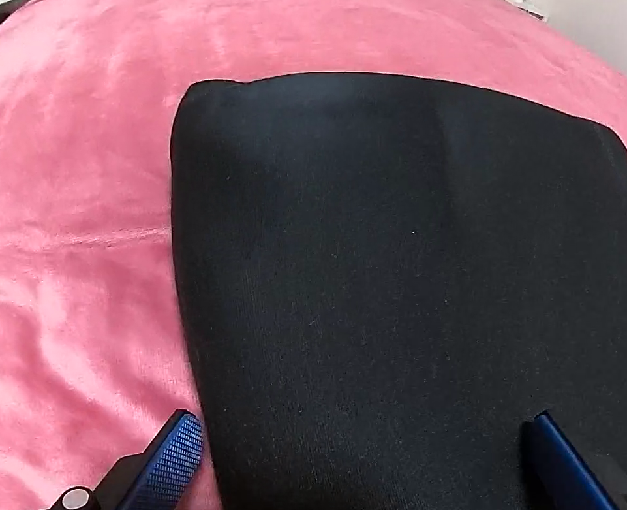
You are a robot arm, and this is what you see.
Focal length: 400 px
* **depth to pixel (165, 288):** 15.1cm
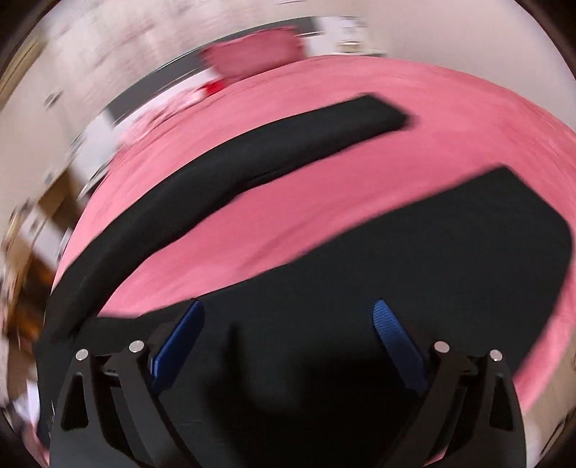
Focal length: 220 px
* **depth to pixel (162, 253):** 25.7cm
